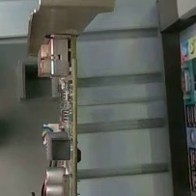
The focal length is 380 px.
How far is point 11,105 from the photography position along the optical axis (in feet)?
1.042

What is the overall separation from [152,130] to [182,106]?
0.112ft

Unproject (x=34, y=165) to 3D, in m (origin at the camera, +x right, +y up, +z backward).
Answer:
(-0.054, -0.058, -0.318)

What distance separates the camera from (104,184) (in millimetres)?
332

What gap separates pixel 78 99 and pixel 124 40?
0.065m

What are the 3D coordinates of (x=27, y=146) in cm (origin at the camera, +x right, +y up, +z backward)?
(-6.0, -4.1, -31.8)

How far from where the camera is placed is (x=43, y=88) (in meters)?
0.314

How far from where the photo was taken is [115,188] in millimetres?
334

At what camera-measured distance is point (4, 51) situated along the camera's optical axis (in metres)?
0.320

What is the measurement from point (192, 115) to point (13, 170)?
0.503ft

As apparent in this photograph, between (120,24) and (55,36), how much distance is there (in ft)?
0.677

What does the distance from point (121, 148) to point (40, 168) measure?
0.239 feet

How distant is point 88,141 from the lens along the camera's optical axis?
33.3cm

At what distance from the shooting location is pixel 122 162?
0.336 metres

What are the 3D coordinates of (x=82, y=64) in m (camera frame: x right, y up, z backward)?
(-0.014, 0.029, -0.336)

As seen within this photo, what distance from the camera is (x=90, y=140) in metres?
0.333

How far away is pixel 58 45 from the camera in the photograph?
0.467ft
